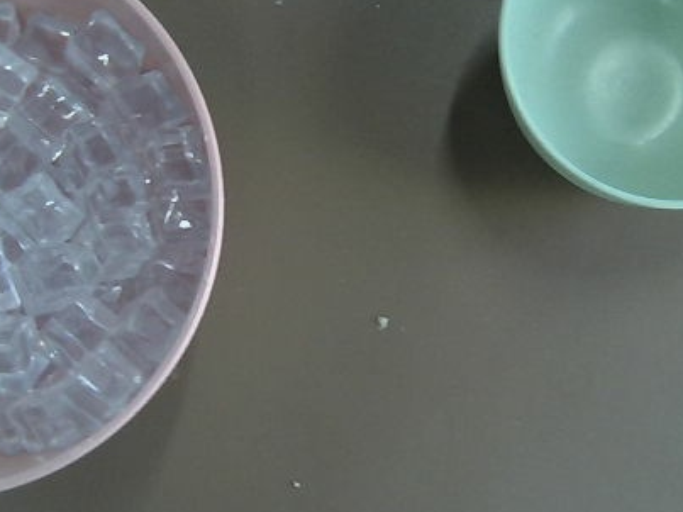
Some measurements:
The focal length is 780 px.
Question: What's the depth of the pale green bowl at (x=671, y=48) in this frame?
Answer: ~35.7 cm

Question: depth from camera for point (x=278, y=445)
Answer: ~35.0 cm

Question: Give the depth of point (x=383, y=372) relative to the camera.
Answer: ~35.3 cm

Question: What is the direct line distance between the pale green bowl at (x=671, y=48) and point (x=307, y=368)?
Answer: ~22.0 cm

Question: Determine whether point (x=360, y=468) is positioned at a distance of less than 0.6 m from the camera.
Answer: Yes

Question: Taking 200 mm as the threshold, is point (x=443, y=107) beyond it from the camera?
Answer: Yes

